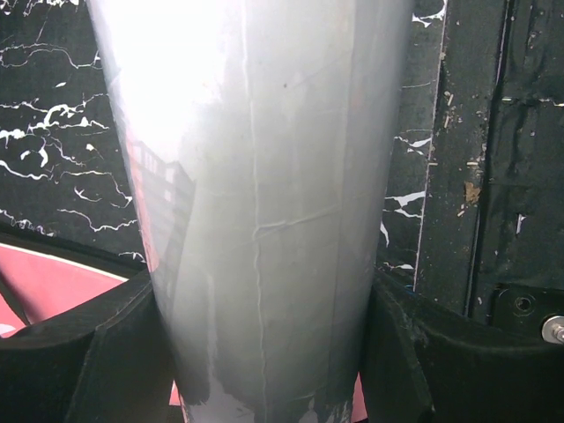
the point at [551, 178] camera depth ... 231 mm
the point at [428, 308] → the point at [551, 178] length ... 193 mm
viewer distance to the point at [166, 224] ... 73 mm
